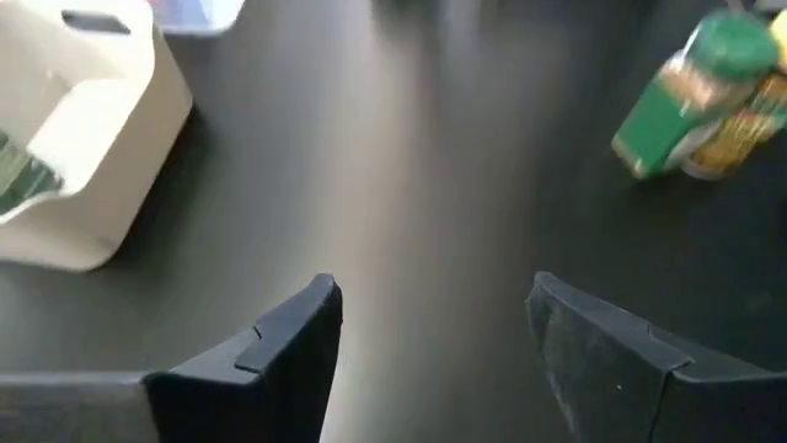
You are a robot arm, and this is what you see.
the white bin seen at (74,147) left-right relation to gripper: left
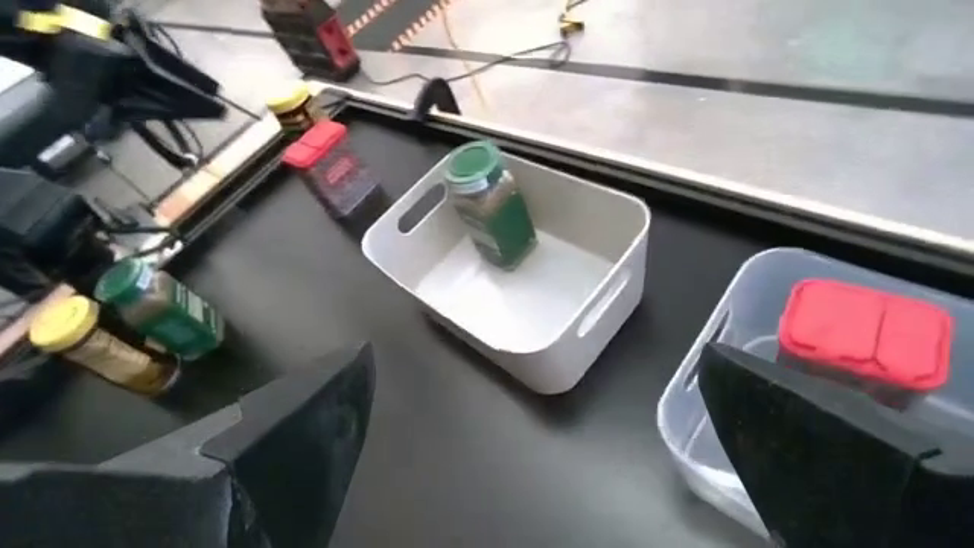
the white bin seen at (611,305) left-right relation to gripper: right
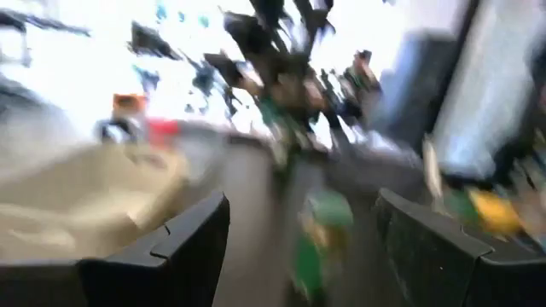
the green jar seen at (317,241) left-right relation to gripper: right
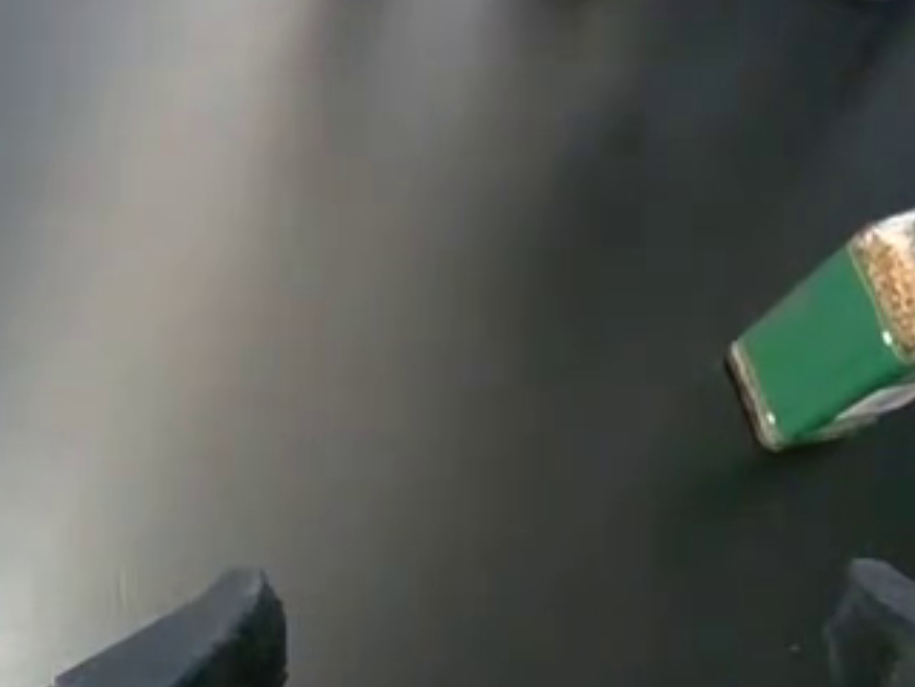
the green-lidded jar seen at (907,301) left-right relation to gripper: right
